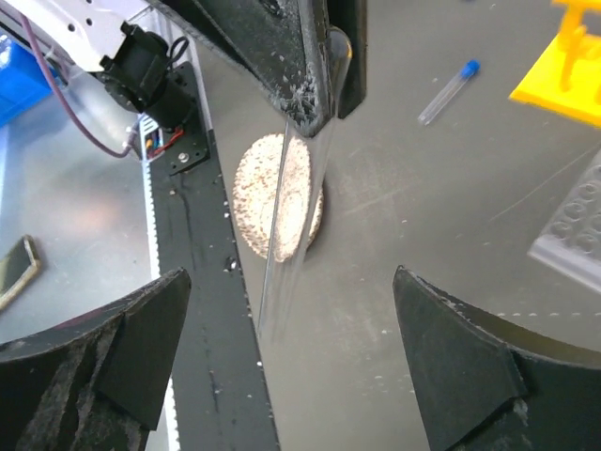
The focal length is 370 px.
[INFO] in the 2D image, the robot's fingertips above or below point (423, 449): above
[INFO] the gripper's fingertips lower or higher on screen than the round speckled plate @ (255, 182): lower
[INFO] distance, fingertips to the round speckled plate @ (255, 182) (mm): 325
